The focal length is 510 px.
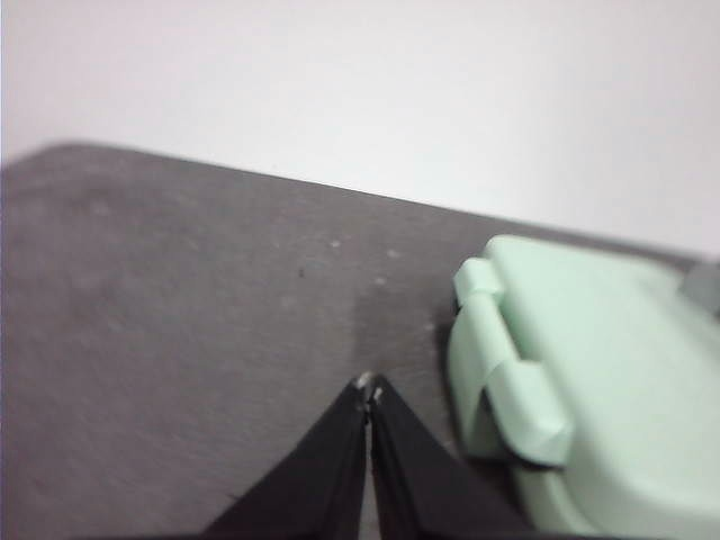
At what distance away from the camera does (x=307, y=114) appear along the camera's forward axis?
2.236ft

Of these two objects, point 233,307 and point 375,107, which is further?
point 375,107

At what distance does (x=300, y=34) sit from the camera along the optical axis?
637mm

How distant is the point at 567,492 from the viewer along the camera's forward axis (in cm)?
22.9

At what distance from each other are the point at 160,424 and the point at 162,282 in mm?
156

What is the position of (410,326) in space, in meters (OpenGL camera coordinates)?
(0.035, -0.048, -0.433)

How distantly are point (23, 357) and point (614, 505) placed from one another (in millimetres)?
328

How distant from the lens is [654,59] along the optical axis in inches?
25.90

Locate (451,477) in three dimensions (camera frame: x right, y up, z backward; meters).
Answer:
(0.013, -0.031, -0.077)

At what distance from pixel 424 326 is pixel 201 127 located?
439mm

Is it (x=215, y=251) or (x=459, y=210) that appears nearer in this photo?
(x=215, y=251)

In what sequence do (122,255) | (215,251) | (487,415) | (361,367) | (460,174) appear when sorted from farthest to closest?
1. (460,174)
2. (215,251)
3. (122,255)
4. (361,367)
5. (487,415)

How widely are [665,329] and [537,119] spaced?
1.454ft

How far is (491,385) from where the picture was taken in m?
0.275

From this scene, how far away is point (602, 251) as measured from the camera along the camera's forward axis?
69.5 centimetres

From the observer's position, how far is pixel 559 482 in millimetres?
235

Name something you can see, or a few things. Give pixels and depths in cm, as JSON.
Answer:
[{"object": "grill plate", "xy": [597, 394], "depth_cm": 24.6}]

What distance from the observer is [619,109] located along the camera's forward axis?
68.7 centimetres
